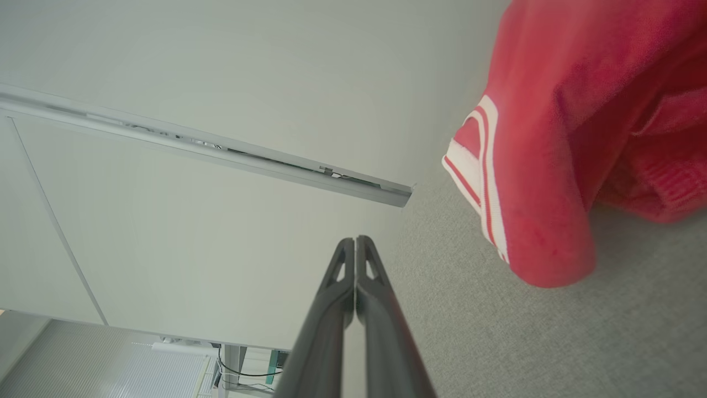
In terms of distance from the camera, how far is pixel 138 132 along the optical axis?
1.842ft

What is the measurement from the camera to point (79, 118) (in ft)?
1.776
